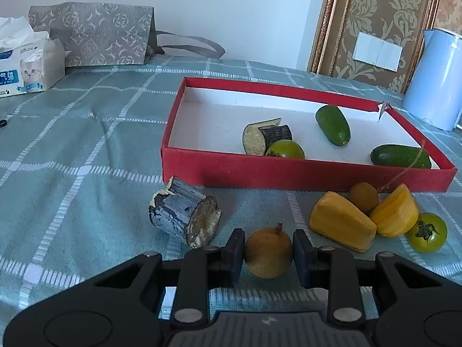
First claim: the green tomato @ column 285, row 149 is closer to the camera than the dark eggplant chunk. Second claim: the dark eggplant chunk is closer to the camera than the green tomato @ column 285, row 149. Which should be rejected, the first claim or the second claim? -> The first claim
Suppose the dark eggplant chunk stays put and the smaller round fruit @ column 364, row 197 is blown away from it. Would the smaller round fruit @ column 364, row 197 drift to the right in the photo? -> Yes
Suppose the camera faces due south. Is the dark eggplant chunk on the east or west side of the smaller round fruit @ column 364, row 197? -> East
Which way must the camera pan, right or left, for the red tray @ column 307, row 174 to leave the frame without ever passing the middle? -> Left
